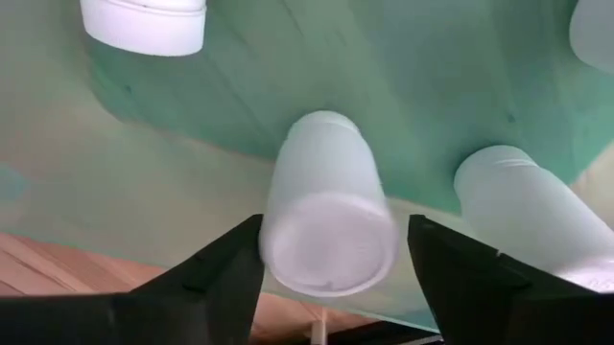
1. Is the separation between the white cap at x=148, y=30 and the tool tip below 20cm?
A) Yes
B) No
A) Yes
